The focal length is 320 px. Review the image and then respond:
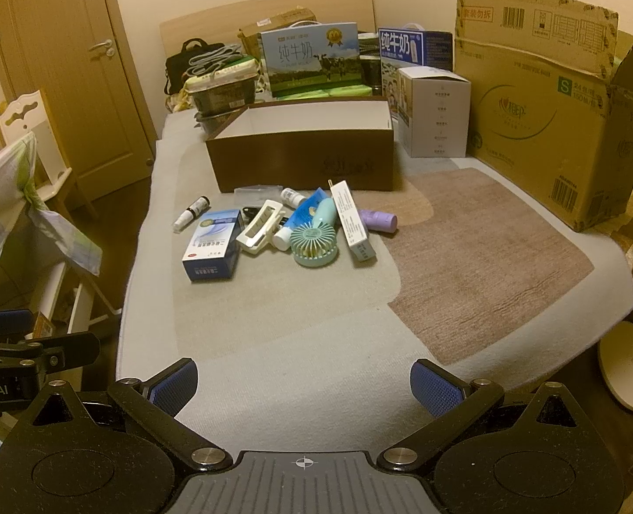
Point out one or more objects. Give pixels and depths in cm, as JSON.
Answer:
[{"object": "lilac bottle", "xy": [378, 219], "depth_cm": 47.3}]

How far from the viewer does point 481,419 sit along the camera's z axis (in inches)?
2.67

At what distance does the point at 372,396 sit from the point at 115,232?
1661 millimetres

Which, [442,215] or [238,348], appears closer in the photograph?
[238,348]

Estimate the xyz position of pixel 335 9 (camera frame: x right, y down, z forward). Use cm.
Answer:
(13.6, -156.7, 163.2)

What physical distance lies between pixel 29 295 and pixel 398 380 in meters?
1.012

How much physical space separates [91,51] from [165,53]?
485mm

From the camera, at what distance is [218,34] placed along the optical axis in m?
1.518

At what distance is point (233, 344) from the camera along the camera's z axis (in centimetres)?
35.9

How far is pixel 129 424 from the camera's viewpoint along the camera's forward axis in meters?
0.064

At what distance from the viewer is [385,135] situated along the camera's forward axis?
1.661 ft

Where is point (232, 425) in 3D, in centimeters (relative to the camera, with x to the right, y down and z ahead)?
(-8.3, 16.6, 28.7)

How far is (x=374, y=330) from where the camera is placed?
1.169 ft

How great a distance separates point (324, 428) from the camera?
0.282 metres

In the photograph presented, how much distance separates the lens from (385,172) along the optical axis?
0.551 meters

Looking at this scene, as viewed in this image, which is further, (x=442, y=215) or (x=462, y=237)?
(x=442, y=215)

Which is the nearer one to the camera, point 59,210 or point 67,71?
point 59,210

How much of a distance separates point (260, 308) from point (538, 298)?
1.188 feet
